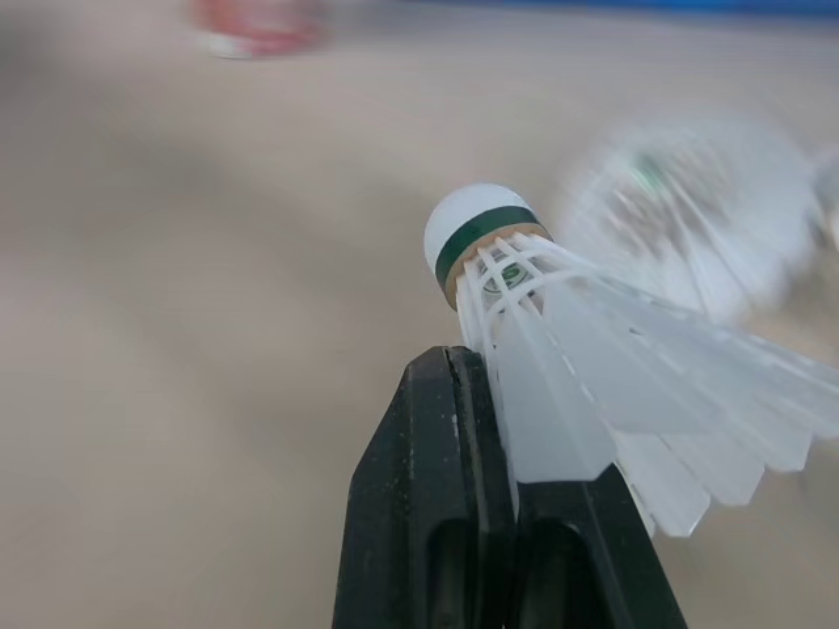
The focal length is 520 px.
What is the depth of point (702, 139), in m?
0.210
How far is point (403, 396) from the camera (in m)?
0.075
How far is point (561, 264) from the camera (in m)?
0.096
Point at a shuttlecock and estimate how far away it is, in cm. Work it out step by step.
Location: (695, 209)
Opposite edges: (594, 156), (812, 255)
Size in pixels = √((812 − 594)² + (255 − 156)²) = 239 px
True size ≈ 8.2 cm
Depth = focal length × true size / size in pixels = 520 × 8.2 / 239 = 17.8 cm
